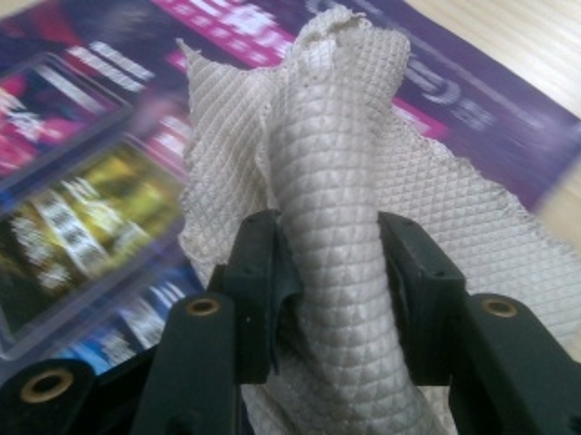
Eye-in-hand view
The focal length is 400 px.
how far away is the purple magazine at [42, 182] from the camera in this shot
Approximately 121 mm.

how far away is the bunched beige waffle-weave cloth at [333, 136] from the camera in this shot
Approximately 78 mm.

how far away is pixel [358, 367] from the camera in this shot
Approximately 72 mm.

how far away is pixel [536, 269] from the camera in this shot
Approximately 106 mm.

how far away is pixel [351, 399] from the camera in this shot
Approximately 72 mm.

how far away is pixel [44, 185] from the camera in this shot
Approximately 121 mm.

